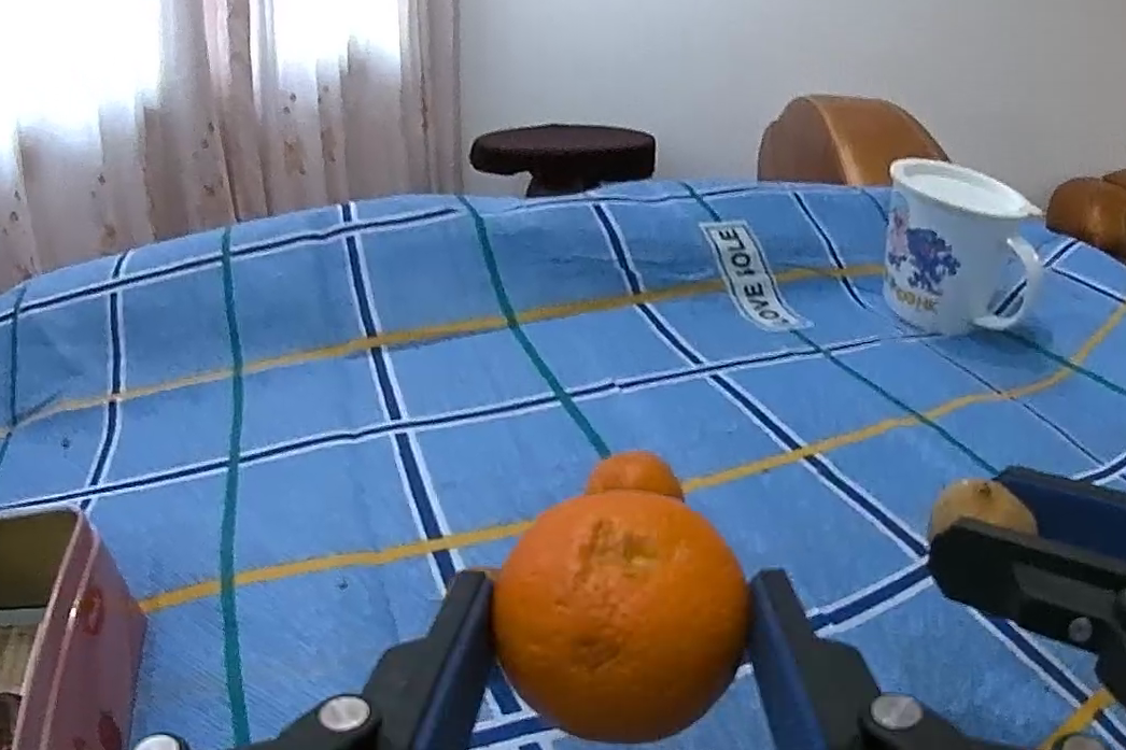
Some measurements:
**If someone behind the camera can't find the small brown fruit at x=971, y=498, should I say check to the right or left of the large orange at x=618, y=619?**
Right

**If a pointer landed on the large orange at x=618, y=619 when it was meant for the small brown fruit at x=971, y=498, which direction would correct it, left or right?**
Right

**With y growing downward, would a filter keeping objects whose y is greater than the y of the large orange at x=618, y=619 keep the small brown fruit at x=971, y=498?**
No

